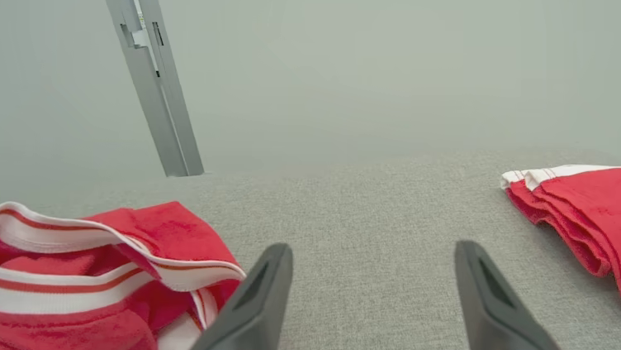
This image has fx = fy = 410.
**Question:** Determine whether the garment at (35, 323) is located at a distance greater than 0.4 meters from the camera.
**Answer:** no

**Question:** Pick the nearer of point (476, 161) and point (370, 75).
**Answer:** point (476, 161)

**Question:** What depth does the camera see point (25, 8) at? (in m) Round it. Just the number.
**Answer:** 0.70

**Question:** Camera distance of point (169, 55)? (in m) Round it. Just the number.
**Answer:** 0.73

**Question:** How far are point (553, 188) and the garment at (35, 323) from each other? (in m) Round it. Just the number.
**Answer:** 0.34

**Question:** Depth estimate for point (449, 23), please. (in m) Round it. Just the number.
**Answer:** 0.69

